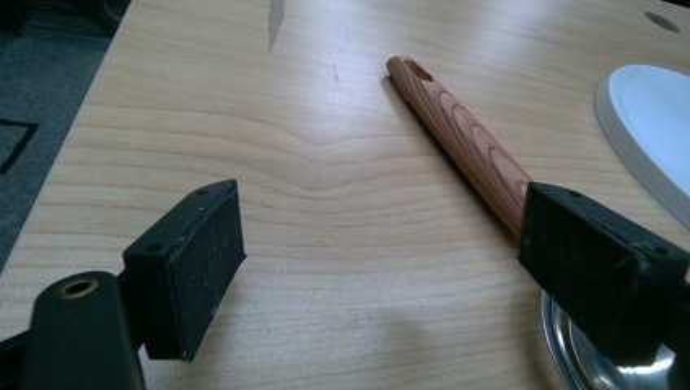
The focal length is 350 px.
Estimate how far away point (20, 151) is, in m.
0.808
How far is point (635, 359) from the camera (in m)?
0.068
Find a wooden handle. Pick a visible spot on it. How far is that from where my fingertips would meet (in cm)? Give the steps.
Where the fingertips would meet: at (375, 218), depth ~ 11.4 cm
Wooden handle: at (498, 179), depth ~ 14.5 cm
Forward = object depth - fingertip depth = 14.5 - 11.4 = 3.1 cm
Right of the fingertips ~ 5.4 cm
Down from the fingertips ~ -1.4 cm
Total distance = sqrt(forward**2 + right**2 + down**2) = sqrt(3.1**2 + 5.4**2 + (-1.4)**2) = 6.4 cm
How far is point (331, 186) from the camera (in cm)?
14.2
